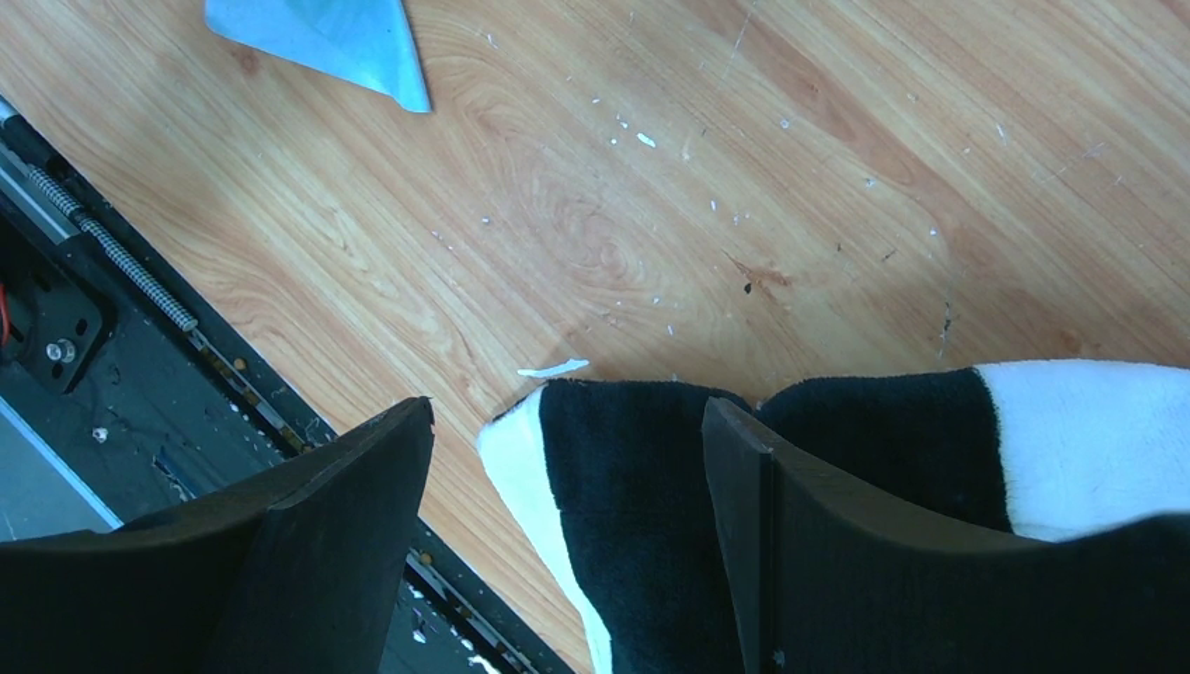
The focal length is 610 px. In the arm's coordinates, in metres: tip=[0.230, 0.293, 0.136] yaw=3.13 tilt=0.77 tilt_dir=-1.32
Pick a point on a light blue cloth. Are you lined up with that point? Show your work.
Light blue cloth: at (340, 35)
Going straight down, the gripper lands at: (643, 343)
Offset right in the picture ≈ -0.139 m
Offset up in the picture ≈ 0.136 m
Picture right, in the arm's axes = (cos(yaw), sin(yaw)) = (cos(3.13), sin(3.13)) = (-1.000, 0.012)
Picture up, in the arm's axes = (-sin(yaw), cos(yaw)) = (-0.012, -1.000)
Move = offset right × picture right + offset up × picture up = -0.139 × (-1.000, 0.012) + 0.136 × (-0.012, -1.000) = (0.137, -0.138) m
Target = tip + move = (0.230, 0.293) + (0.137, -0.138) = (0.367, 0.155) m
Distance to move = √(0.137² + (-0.138)²) = 0.194 m
Lined up (within 0.02 m)? 0.194 ≥ 0.02, so no
